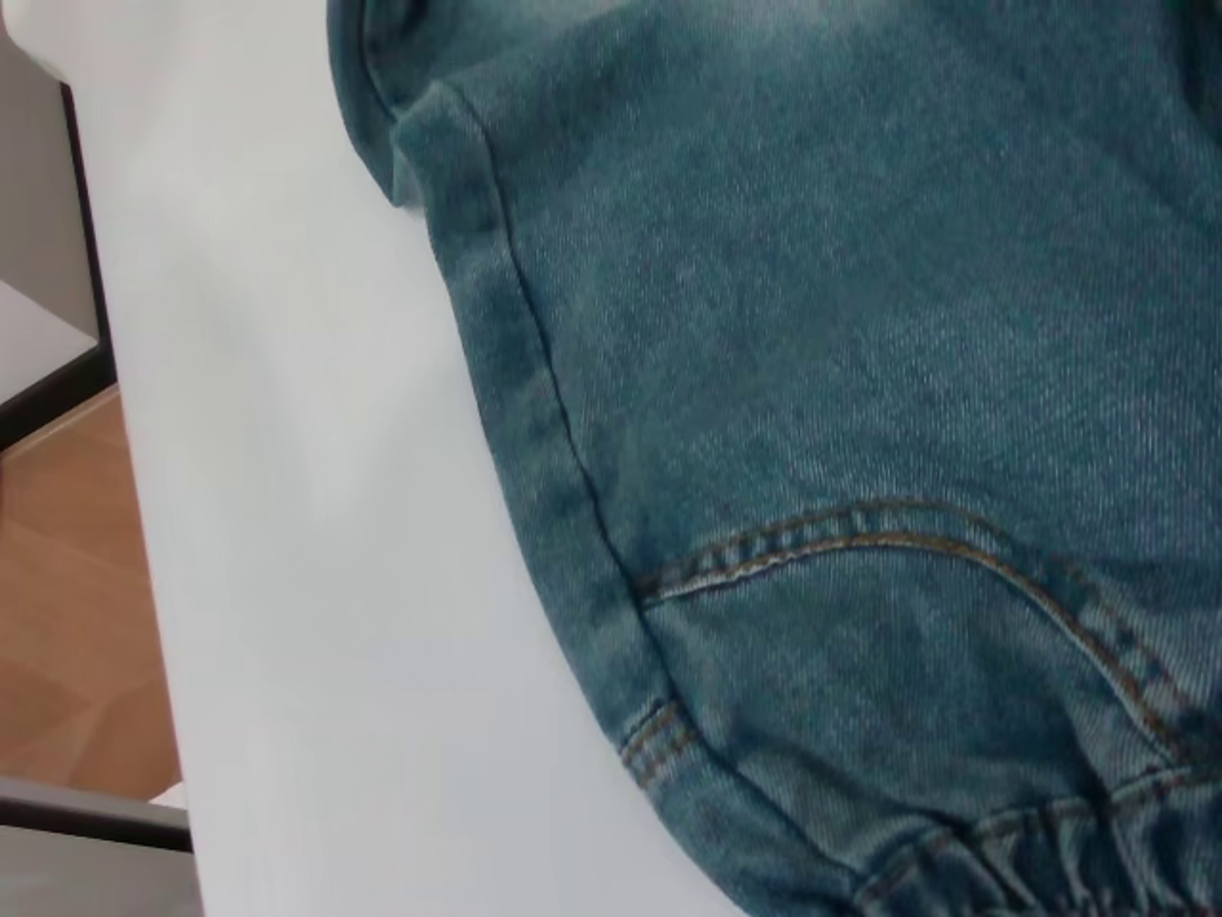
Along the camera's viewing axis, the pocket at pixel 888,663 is 234 millimeters out.
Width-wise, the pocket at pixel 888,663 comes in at 80 millimeters.
